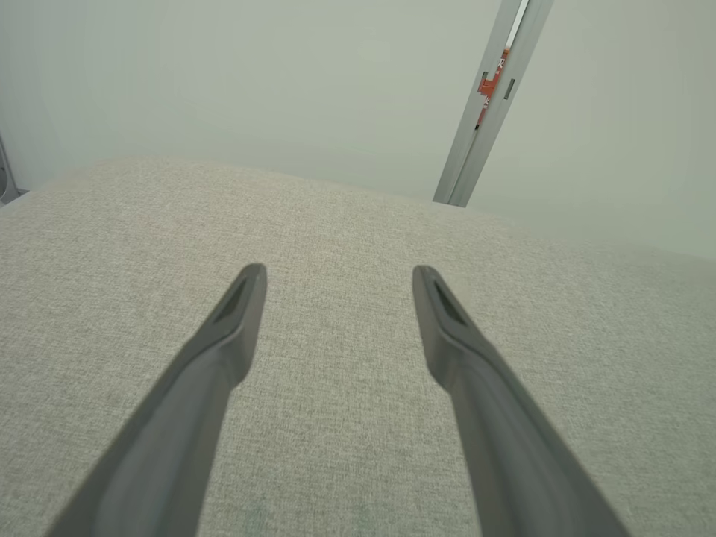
- Find the depth of the surface at (437, 491). [centimeters] Round it.
- 18 cm
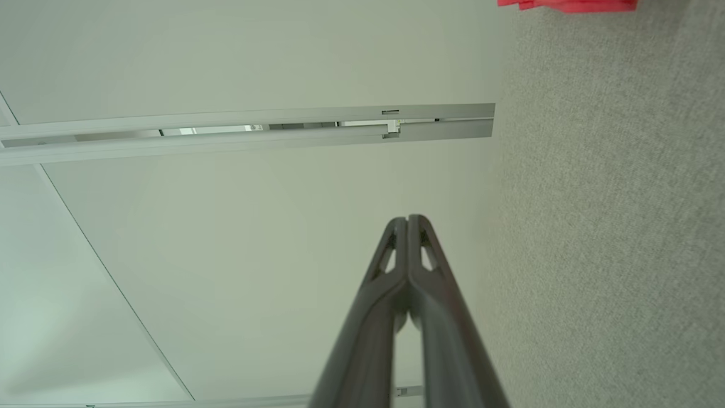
- Find the depth of the surface at (214, 202). [centimeters] Round it.
- 81 cm
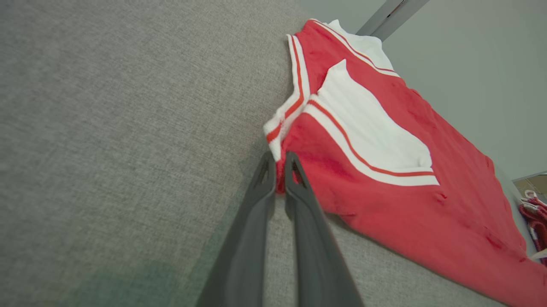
- Find the depth of the surface at (356, 73). [centimeters] Round it.
- 23 cm
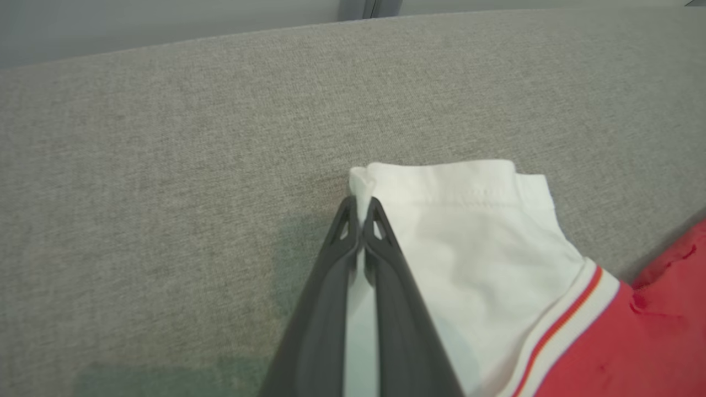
- Find the depth of the surface at (587, 189). [centimeters] Round it.
- 14 cm
